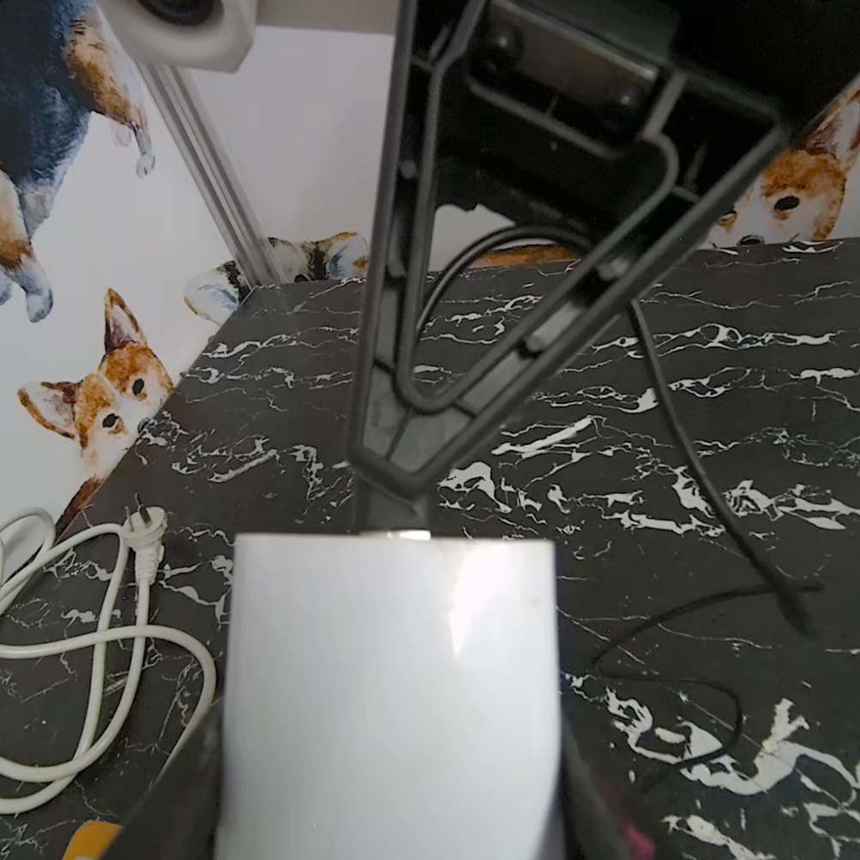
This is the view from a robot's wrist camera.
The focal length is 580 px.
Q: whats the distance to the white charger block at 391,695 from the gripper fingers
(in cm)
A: It's 3.1 cm.
